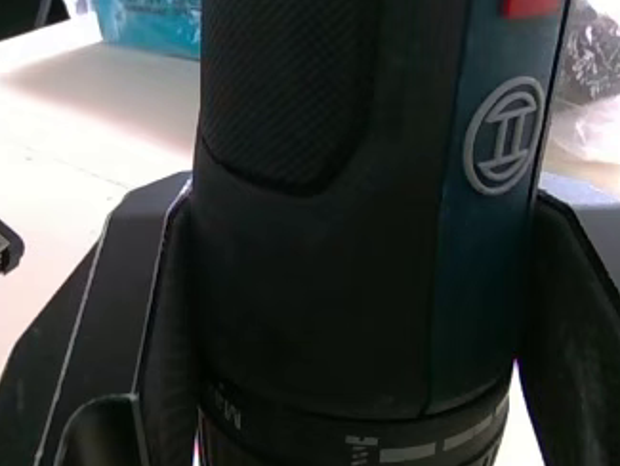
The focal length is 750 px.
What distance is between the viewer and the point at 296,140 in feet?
0.221

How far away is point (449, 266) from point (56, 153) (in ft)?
1.279

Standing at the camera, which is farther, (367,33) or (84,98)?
(84,98)

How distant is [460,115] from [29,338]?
0.043 meters

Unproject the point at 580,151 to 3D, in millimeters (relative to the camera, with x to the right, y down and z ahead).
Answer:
(147, -45, 413)

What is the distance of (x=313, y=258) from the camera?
7.1cm

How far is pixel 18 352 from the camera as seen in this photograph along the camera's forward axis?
64 millimetres

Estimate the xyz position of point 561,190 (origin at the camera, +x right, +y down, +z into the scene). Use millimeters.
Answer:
(27, -5, 81)

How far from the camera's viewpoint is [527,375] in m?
0.087

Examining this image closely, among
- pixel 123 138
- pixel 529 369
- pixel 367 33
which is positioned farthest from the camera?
pixel 123 138

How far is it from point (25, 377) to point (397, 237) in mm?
35

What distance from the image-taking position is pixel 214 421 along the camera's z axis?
86 millimetres

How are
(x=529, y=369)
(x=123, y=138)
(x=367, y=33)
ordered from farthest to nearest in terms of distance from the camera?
1. (x=123, y=138)
2. (x=529, y=369)
3. (x=367, y=33)

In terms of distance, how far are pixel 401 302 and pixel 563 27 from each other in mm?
29

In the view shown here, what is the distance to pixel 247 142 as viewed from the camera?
0.070 metres

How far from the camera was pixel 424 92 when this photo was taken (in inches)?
2.48

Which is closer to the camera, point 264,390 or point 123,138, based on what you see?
point 264,390

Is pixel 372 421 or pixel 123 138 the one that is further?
pixel 123 138

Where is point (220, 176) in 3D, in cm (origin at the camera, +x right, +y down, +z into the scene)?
(-0.9, -0.6, 7.4)

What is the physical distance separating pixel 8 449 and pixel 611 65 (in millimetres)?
407

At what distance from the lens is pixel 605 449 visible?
70 mm

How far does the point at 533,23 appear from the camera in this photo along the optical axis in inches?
2.49
